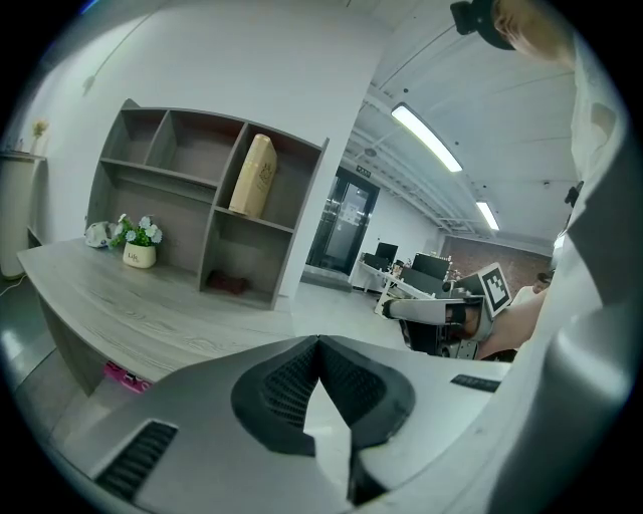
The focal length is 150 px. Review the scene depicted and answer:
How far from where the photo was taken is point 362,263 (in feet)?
11.494

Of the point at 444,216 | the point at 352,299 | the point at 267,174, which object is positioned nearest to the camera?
the point at 267,174

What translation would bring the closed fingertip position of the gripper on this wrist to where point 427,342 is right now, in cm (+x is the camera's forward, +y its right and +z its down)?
(8.8, 16.0, 8.6)

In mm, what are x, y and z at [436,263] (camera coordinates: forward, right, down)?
(2015, 1729, 105)

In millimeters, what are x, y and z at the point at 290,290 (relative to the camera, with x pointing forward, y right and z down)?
(658, -146, 152)

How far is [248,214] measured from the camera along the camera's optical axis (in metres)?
0.414

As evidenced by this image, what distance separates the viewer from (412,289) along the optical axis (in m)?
2.163

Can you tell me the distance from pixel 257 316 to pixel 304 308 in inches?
74.67

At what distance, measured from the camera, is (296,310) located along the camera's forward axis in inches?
82.56

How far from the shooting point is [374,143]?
6.971ft

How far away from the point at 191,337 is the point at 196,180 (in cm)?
43.0

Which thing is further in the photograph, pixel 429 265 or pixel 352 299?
pixel 352 299

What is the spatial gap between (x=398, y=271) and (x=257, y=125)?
302.4 centimetres

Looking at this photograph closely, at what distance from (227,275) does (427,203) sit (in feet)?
15.142

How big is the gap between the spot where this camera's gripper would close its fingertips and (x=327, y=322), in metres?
2.104

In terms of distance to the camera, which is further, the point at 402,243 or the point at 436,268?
the point at 402,243

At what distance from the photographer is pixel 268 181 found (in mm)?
478

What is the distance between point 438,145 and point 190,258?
236.5cm

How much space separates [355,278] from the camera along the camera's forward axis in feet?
12.371

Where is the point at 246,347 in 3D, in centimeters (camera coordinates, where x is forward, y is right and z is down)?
(30.2, -18.1, 21.5)

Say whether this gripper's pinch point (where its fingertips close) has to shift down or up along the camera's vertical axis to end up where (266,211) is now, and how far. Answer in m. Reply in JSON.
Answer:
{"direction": "up", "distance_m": 0.225}

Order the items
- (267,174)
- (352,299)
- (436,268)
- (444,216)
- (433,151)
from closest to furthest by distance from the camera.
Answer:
1. (267,174)
2. (433,151)
3. (436,268)
4. (352,299)
5. (444,216)

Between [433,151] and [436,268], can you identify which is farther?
[436,268]

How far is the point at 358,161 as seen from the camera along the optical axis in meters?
2.922

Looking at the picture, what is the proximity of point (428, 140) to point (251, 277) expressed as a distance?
2.138m

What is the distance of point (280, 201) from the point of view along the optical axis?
54.9 cm

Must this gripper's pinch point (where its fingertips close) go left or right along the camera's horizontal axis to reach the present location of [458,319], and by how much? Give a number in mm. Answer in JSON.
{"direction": "right", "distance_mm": 167}
